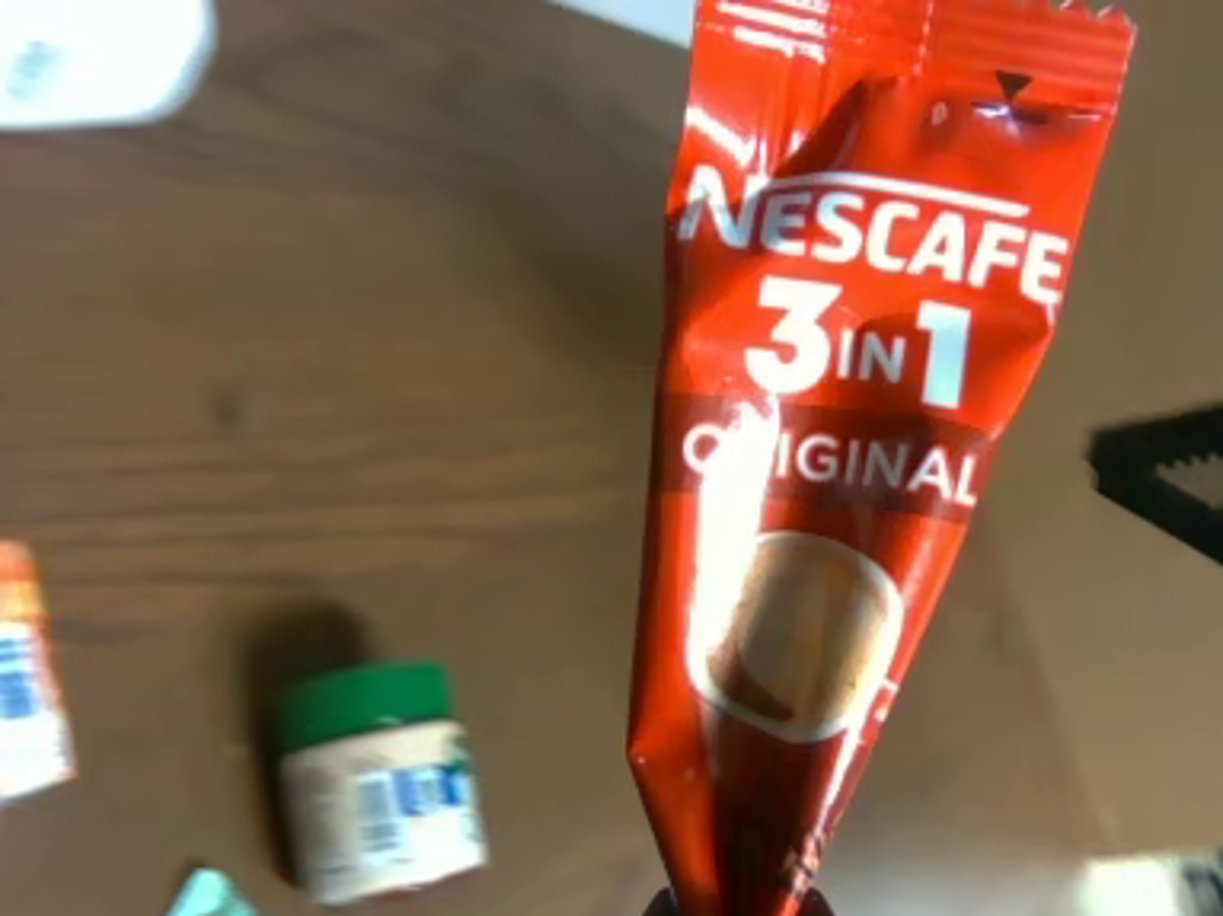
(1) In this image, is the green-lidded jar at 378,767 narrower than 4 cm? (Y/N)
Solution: N
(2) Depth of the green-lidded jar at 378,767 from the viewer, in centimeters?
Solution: around 37.5 cm
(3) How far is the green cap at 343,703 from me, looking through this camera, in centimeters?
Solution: around 37.9 cm
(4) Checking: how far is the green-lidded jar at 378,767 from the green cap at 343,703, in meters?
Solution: around 0.027 m
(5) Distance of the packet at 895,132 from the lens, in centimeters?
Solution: around 7.9 cm
